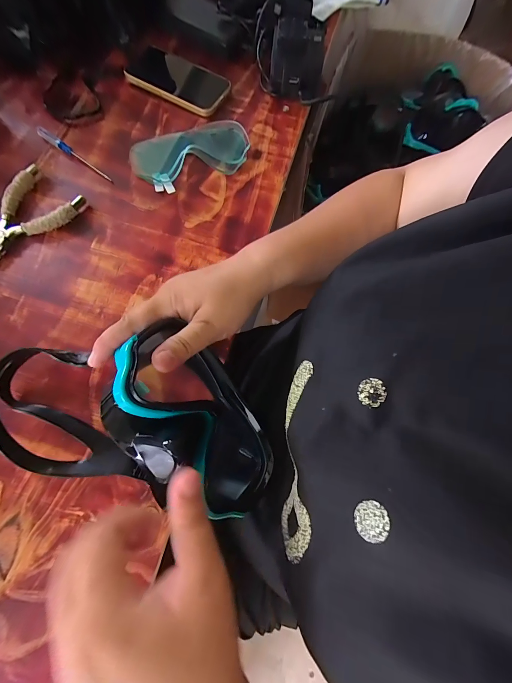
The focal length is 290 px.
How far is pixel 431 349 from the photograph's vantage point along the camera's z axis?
0.158 metres

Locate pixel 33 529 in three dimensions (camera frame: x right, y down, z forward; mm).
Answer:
(-200, 168, 258)

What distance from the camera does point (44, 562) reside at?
251mm

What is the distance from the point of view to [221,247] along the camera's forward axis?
353 mm

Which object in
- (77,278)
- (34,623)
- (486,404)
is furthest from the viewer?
(77,278)

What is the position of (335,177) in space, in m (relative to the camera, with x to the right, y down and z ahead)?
(0.169, -0.349, 0.611)

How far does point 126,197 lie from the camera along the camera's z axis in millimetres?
371

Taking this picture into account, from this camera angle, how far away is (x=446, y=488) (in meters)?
0.129

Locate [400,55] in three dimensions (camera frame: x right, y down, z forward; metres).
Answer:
(0.355, -0.703, 0.705)

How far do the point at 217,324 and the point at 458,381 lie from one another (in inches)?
6.36

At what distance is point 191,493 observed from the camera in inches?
6.43

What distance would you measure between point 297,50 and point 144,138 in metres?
0.235

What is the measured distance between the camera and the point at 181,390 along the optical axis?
0.297 m

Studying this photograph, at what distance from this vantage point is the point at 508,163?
0.581 feet

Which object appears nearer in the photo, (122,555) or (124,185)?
(122,555)

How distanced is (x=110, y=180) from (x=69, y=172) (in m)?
0.057

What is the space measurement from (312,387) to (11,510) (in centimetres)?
29.6

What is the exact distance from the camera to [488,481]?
0.125 metres

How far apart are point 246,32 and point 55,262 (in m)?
0.452

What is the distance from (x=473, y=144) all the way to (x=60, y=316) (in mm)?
423

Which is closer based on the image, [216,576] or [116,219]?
[216,576]

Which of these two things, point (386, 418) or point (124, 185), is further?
point (124, 185)

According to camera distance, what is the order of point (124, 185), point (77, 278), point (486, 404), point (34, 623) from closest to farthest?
point (486, 404) → point (34, 623) → point (77, 278) → point (124, 185)
